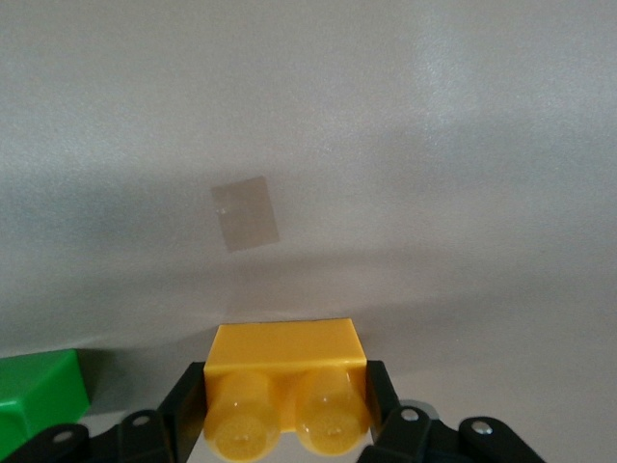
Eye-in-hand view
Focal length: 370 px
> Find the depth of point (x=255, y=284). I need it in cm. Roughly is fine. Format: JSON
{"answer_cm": 18}
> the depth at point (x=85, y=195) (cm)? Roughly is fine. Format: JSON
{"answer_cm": 16}
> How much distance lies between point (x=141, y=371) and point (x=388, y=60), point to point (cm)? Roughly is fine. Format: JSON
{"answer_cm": 18}
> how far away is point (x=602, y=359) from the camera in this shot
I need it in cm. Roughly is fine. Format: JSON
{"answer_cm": 20}
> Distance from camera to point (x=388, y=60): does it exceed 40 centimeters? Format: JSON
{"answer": false}
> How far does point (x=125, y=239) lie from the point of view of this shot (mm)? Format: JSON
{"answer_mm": 167}
